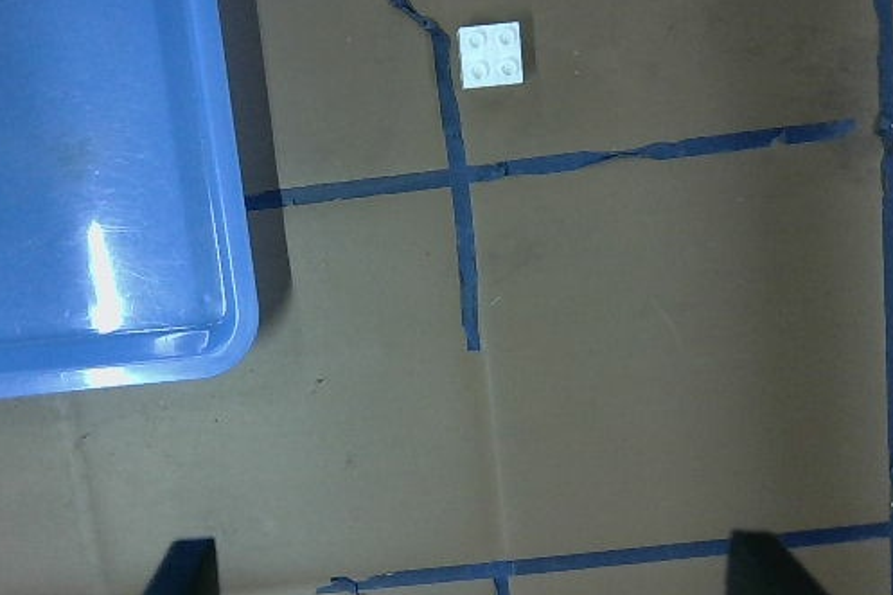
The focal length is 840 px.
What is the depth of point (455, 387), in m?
0.486
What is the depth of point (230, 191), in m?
0.441
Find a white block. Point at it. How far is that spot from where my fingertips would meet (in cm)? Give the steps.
Where the fingertips would meet: at (467, 552), depth ~ 16.0 cm
White block: at (487, 49), depth ~ 43.5 cm
Forward = object depth - fingertip depth = 43.5 - 16.0 = 27.5 cm
Right of the fingertips ~ 3.1 cm
Down from the fingertips ~ -16.3 cm
Total distance = sqrt(forward**2 + right**2 + down**2) = sqrt(27.5**2 + 3.1**2 + (-16.3)**2) = 32.1 cm
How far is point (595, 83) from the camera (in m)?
0.457
